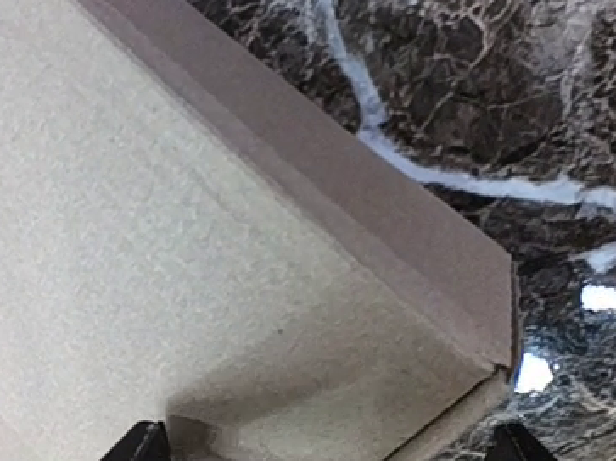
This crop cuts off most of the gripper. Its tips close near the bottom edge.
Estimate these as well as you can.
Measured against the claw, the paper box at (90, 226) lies left.
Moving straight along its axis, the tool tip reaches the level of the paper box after 0.016 m.
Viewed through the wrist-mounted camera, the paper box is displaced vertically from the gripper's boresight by 0.038 m up.
